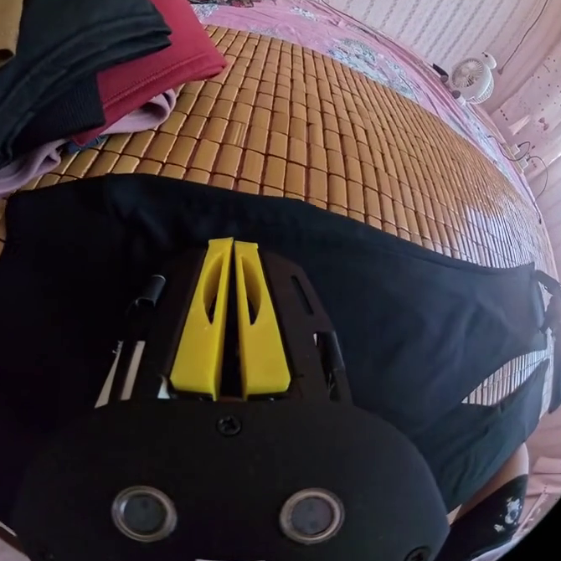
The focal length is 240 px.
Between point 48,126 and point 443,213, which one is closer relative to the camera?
point 48,126

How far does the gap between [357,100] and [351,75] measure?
12.1 centimetres

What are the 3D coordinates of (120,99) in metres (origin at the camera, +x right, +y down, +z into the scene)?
(-0.115, -0.131, 0.111)

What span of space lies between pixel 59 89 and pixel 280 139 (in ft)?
0.72

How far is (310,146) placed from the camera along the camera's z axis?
247mm

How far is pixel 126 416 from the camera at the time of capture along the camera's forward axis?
0.150 feet

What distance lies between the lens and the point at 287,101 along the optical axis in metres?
0.26

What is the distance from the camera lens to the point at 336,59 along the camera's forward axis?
1.288ft

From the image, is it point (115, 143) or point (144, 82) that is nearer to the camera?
point (144, 82)

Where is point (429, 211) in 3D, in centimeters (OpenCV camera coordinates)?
(22.2, -8.9, 30.2)

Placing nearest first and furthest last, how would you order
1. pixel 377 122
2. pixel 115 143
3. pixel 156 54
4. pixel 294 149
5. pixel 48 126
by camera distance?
1. pixel 48 126
2. pixel 156 54
3. pixel 115 143
4. pixel 294 149
5. pixel 377 122

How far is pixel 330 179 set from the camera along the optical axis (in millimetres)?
241

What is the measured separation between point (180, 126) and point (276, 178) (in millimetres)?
119

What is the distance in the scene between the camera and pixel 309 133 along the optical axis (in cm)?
25.4

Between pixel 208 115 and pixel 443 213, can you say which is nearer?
pixel 208 115

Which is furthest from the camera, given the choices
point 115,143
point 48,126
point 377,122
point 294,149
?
point 377,122

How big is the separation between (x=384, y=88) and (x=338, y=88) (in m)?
0.20

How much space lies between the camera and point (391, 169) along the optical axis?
293 millimetres

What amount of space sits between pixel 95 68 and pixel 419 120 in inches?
23.91

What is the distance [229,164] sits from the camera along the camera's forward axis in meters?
0.20

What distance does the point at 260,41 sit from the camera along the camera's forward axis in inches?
12.33

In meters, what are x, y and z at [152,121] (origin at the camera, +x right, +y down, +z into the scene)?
(-0.123, -0.155, 0.173)

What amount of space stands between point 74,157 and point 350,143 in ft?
1.08
